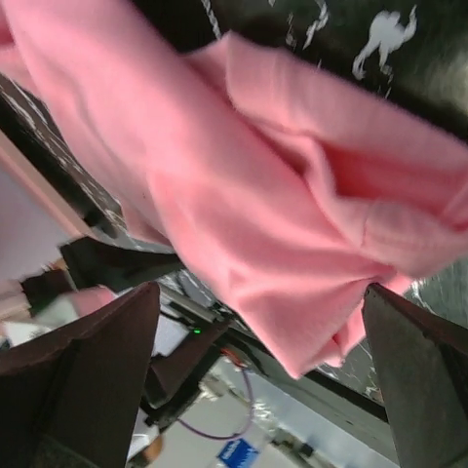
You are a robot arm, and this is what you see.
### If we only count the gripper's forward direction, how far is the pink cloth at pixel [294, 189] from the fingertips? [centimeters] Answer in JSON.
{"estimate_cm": 1.5}

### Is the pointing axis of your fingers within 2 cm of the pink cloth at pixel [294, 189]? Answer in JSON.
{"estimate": false}

